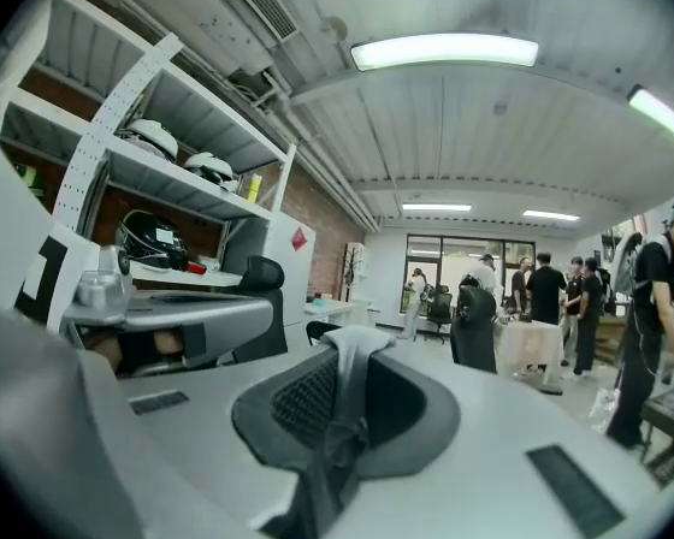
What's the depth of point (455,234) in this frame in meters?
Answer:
3.84 m
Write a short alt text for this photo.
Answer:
Fisheye view of a workshop with people gathered near tables
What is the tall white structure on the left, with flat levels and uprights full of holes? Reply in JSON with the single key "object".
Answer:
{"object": "shelving unit"}
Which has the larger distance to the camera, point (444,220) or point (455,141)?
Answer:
Point (444,220)
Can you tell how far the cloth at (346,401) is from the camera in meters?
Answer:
0.10 m
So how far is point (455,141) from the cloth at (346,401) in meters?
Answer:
2.59 m
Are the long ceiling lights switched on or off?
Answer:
Switched on
